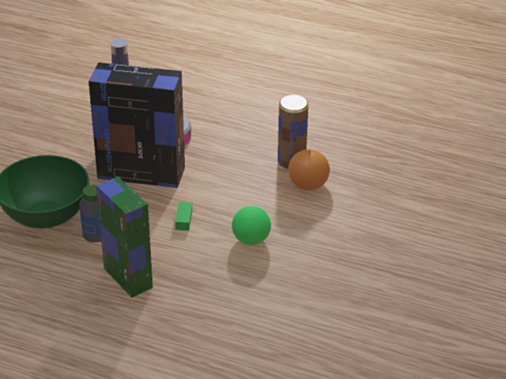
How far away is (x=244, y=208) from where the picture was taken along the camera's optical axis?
2.028m

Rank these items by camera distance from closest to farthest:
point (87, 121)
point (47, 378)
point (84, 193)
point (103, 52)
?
point (47, 378) → point (84, 193) → point (87, 121) → point (103, 52)

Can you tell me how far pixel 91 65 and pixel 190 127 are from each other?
33.8cm

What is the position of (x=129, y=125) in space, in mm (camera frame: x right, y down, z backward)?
(-215, -110, -2102)

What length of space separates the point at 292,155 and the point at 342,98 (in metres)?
0.264

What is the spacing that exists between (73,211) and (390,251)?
540mm

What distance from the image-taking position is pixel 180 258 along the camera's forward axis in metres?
2.022

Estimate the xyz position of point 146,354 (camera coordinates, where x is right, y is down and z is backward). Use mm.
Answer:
(-162, 252, -1850)

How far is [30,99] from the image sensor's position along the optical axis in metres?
2.387

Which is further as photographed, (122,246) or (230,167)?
(230,167)

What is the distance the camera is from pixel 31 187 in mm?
2137

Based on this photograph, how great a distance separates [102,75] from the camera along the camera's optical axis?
81.59 inches

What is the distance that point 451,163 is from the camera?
87.96 inches

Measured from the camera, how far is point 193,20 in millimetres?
2633

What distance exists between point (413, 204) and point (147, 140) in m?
0.482

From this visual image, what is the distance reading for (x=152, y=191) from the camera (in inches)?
85.16

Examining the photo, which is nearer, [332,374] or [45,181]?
[332,374]
